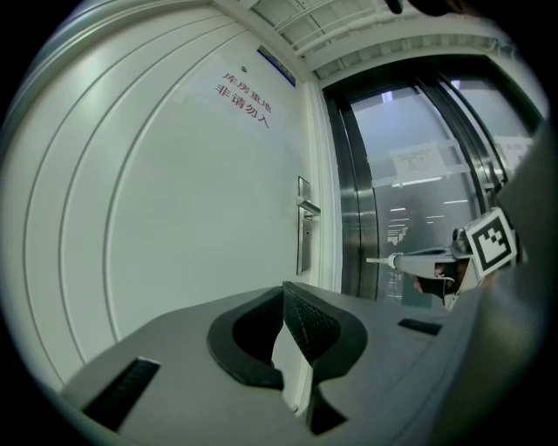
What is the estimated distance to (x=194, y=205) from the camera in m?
0.195

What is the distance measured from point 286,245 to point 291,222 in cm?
7.1

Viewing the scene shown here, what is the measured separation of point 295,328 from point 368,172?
0.952m

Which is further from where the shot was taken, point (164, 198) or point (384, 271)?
point (384, 271)

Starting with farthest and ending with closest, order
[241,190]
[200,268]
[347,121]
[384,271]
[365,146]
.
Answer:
[347,121]
[365,146]
[384,271]
[241,190]
[200,268]

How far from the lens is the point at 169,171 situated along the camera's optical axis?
16.3cm

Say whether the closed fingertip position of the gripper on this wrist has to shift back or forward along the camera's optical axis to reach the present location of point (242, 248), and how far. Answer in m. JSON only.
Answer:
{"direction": "forward", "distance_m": 0.150}

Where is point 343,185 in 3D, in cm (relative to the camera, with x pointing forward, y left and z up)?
(73.4, -38.6, 22.5)

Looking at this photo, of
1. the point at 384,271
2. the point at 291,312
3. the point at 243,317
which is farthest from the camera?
the point at 384,271

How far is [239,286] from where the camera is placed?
24.3cm

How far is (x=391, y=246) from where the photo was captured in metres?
0.609

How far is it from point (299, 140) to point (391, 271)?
82.6cm

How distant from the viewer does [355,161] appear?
79.0 centimetres

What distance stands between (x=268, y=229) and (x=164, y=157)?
25.5 centimetres

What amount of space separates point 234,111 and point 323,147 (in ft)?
1.452

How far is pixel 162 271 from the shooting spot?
14.8cm

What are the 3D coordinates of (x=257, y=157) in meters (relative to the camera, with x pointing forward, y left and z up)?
(0.307, 0.056, 0.166)

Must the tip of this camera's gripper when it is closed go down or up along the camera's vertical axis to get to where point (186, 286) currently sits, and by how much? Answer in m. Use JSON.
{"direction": "down", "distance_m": 0.047}

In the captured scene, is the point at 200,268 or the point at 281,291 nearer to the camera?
the point at 281,291

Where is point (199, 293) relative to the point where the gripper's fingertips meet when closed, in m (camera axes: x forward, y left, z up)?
(0.074, 0.143, -0.066)

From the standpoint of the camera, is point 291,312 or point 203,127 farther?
point 203,127

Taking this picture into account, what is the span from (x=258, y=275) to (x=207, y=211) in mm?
175

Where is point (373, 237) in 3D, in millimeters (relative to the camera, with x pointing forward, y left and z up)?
(675, -549, -84)

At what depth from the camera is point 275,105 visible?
377 millimetres

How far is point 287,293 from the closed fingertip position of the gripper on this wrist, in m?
0.016

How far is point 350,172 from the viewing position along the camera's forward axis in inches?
29.36

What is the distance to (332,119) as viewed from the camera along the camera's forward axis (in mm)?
805
